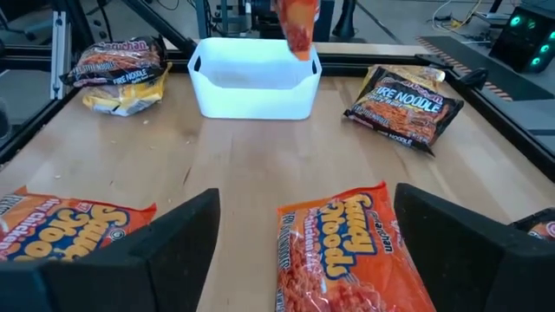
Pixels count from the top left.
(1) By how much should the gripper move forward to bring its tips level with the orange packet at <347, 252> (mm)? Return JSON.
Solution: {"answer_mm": 82}
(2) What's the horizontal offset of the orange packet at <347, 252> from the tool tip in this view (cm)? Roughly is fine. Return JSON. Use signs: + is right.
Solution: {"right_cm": 4}
